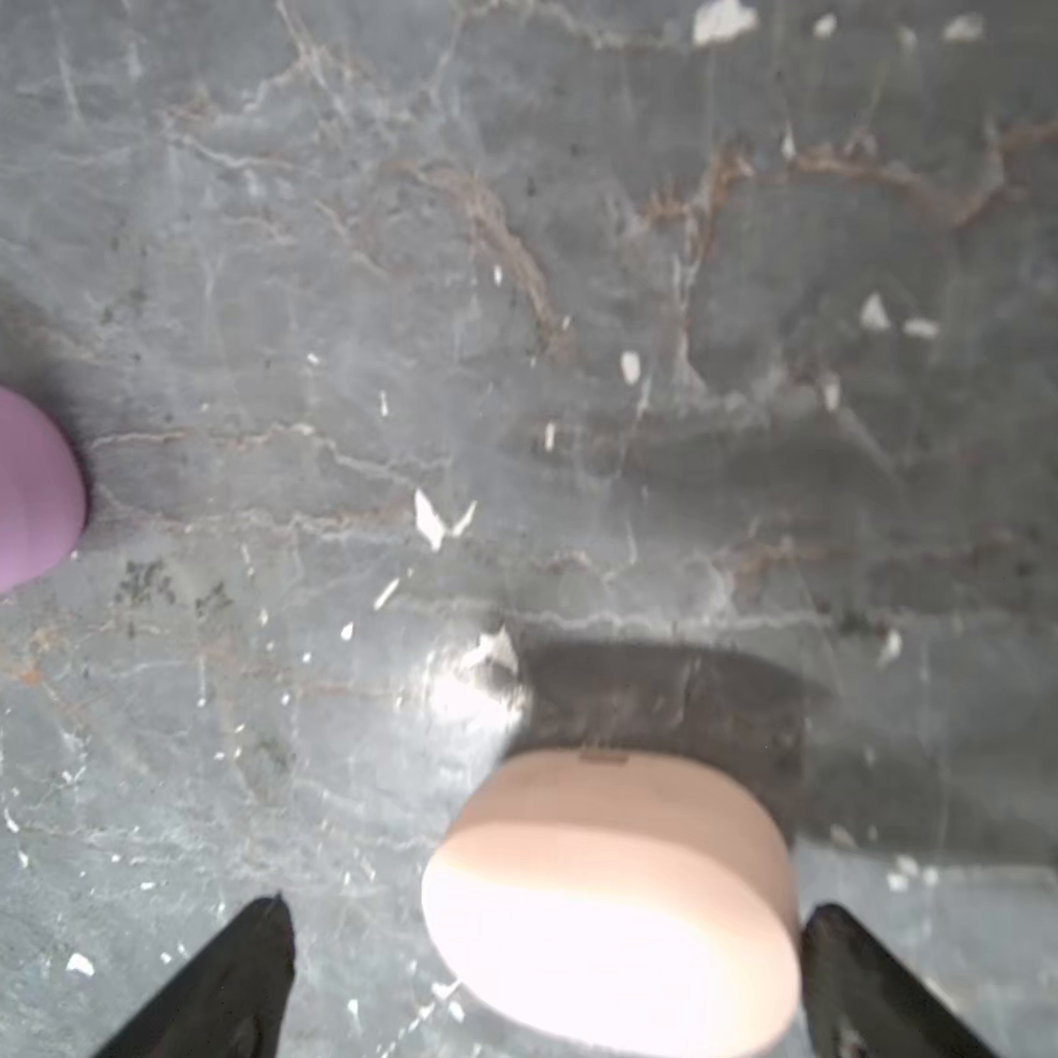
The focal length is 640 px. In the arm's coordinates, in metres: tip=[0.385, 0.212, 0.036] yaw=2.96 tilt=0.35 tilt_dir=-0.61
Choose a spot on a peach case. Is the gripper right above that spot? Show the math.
Peach case: at (614, 905)
Going straight down, the gripper lands at: (559, 932)
Error right in the image ≈ 0.009 m
Error up in the image ≈ 0.010 m
Image right, in the arm's axes = (cos(yaw), sin(yaw)) = (cos(2.96), sin(2.96)) = (-0.984, 0.181)
Image up, in the arm's axes = (-sin(yaw), cos(yaw)) = (-0.181, -0.984)
Move = error right · image right + error up · image up = 0.009 · (-0.984, 0.181) + 0.010 · (-0.181, -0.984) = (-0.011, -0.008) m
New position = tip + move = (0.385, 0.212) + (-0.011, -0.008) = (0.374, 0.204) m
Distance to move = √((-0.011)² + (-0.008)²) = 0.014 m
Lined up (within 0.02 m)? 0.014 < 0.02, so yes
